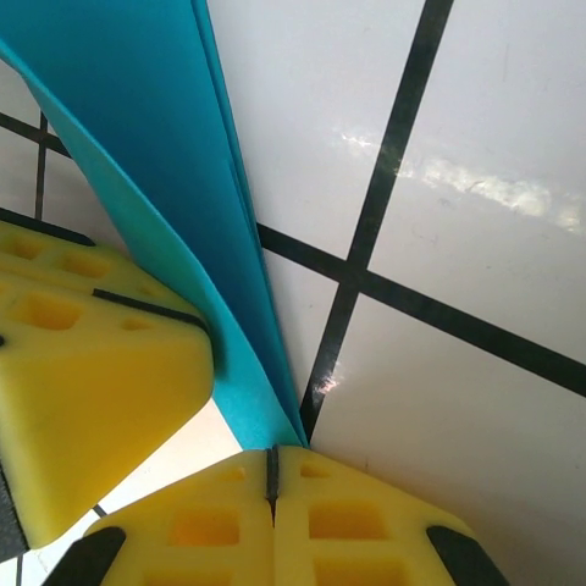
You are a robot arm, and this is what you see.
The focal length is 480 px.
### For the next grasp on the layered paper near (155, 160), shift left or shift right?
Left, judging by the image.

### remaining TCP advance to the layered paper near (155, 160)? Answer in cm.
Approx. 2.6 cm.

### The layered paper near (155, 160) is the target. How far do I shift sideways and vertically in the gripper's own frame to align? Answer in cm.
The gripper should go 2.3 cm to the left and 5.5 cm up.

